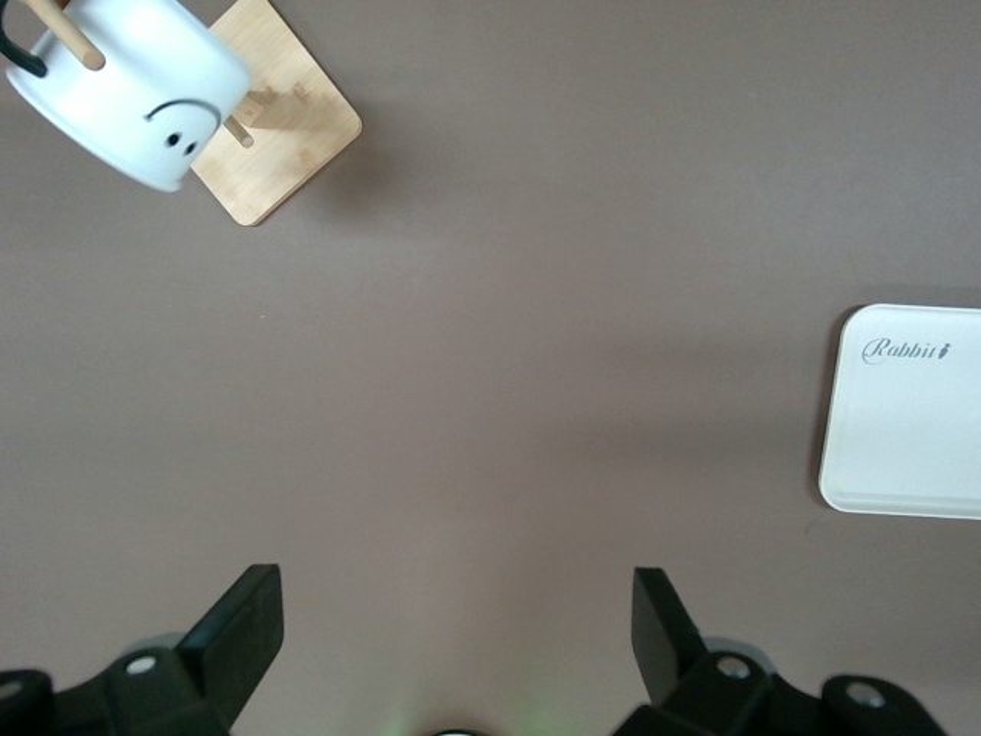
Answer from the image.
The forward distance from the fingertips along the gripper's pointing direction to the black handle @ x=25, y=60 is 14.3 cm.
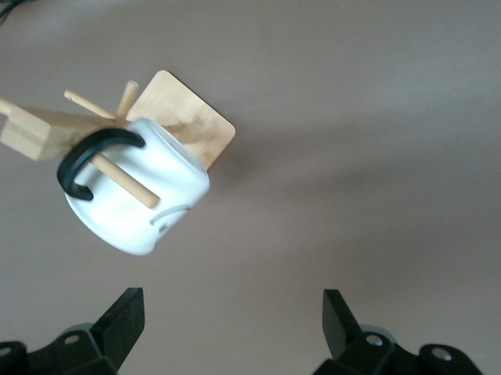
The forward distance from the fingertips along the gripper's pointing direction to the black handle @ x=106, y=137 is 5.3 cm.
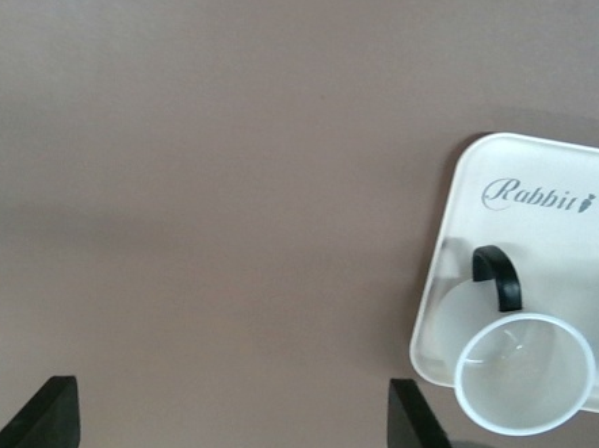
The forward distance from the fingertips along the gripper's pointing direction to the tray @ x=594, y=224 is 26.1 cm.
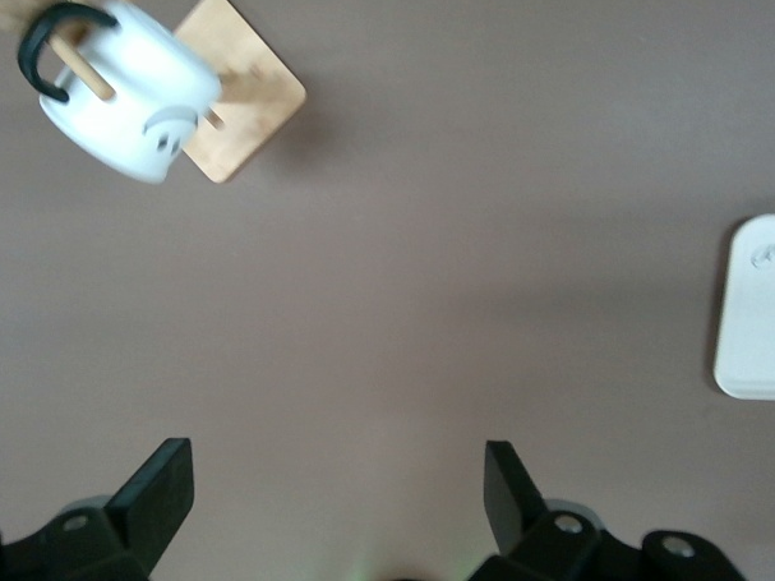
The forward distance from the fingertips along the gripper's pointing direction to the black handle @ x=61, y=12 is 14.2 cm.
